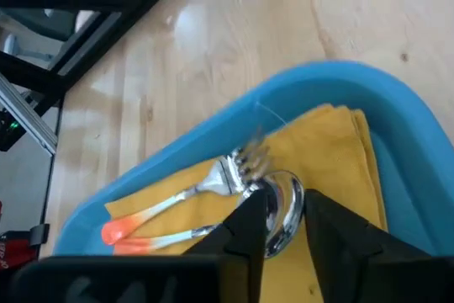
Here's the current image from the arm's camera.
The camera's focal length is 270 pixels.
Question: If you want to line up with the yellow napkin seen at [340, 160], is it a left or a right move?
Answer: Right

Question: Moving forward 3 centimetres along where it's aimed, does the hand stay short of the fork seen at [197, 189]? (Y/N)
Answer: Y

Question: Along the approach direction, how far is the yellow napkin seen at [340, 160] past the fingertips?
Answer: Approx. 1.4 centimetres

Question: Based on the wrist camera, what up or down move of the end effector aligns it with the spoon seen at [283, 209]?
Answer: Down 0.7 centimetres

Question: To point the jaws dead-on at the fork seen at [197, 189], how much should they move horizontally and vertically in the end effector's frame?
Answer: Left 5.0 centimetres, down 3.1 centimetres

